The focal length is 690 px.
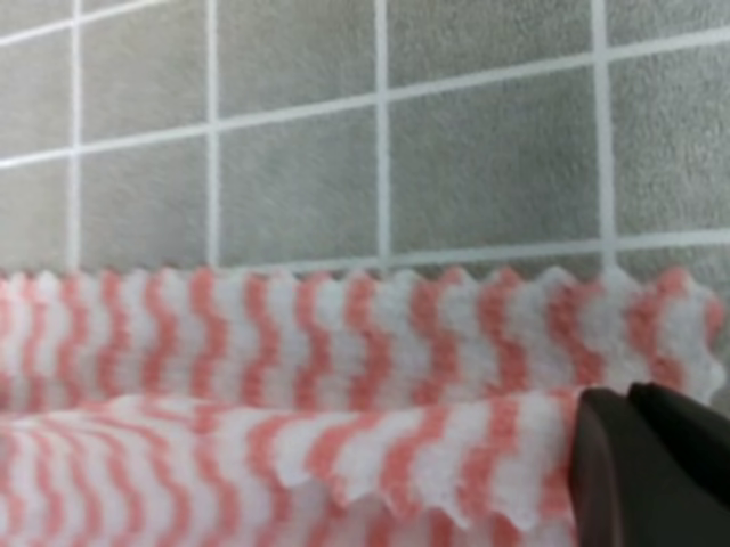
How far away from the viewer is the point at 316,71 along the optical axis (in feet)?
0.548

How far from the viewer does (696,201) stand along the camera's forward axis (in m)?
0.132

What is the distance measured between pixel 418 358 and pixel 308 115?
64 mm

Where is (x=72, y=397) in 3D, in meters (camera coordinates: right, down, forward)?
(-0.077, 0.029, 0.192)

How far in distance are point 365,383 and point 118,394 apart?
0.072 m

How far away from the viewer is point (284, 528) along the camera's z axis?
15.7 cm

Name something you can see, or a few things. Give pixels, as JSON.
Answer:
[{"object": "towel", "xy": [286, 446]}]

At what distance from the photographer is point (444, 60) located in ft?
0.505

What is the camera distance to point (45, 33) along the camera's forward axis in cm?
20.5

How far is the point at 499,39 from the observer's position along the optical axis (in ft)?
0.490

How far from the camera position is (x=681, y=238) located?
0.133 metres

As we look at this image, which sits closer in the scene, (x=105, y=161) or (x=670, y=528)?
(x=670, y=528)

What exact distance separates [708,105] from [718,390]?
0.175 ft

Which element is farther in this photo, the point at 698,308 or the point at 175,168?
the point at 175,168

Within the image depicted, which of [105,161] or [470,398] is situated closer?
[470,398]

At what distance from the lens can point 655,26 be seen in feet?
0.448

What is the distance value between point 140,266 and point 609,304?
4.65 inches

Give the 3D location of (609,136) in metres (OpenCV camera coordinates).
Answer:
(0.051, -0.031, 0.139)
